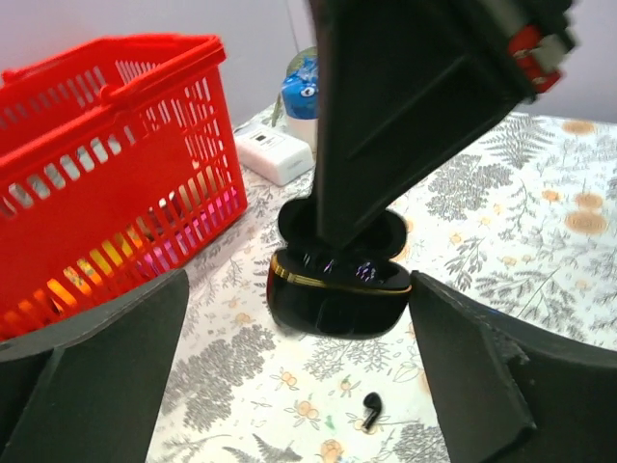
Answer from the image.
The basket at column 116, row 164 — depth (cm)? 38.1 centimeters.
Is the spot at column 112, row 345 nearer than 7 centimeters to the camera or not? No.
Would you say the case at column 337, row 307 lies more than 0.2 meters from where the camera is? No.
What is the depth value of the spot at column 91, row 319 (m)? 0.093 meters.
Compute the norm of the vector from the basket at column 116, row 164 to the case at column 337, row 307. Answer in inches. 13.1 inches.
